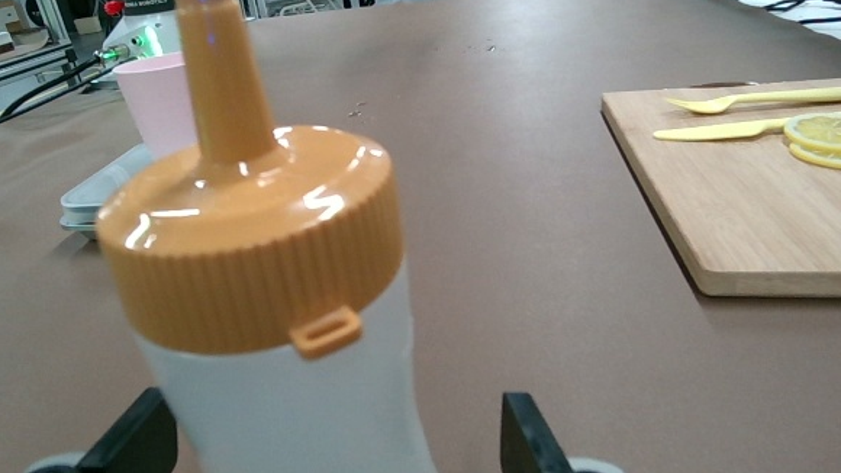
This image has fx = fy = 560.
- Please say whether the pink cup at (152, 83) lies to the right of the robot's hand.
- No
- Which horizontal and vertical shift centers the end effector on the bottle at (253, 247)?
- Left: 0.3 in, up: 2.5 in
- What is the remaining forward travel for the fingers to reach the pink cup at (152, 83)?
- ~10.7 in
